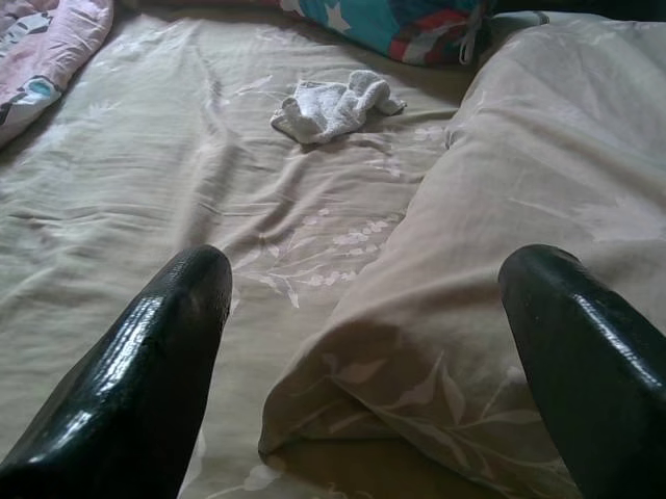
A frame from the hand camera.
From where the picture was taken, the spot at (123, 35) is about 80.4 centimeters away.
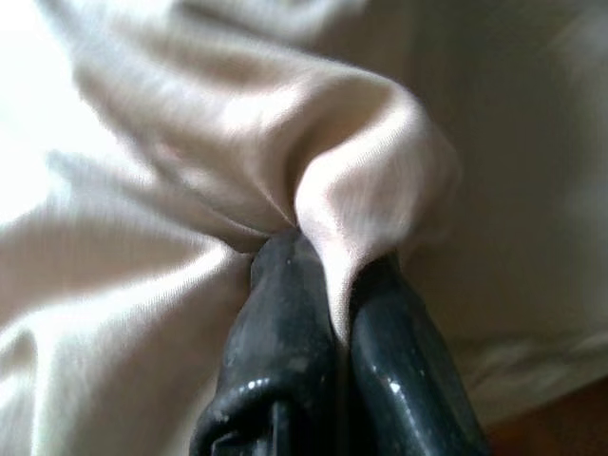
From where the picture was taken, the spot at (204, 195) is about 8.2 centimeters away.
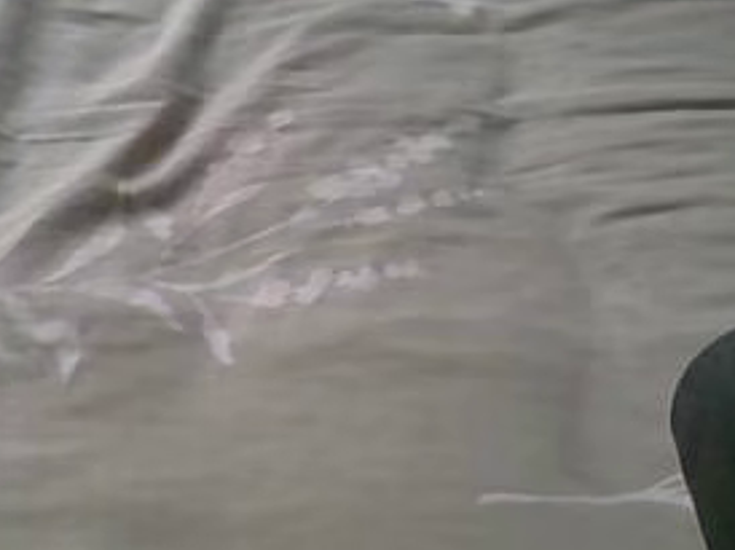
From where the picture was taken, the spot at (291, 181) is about 44.6 centimeters away.
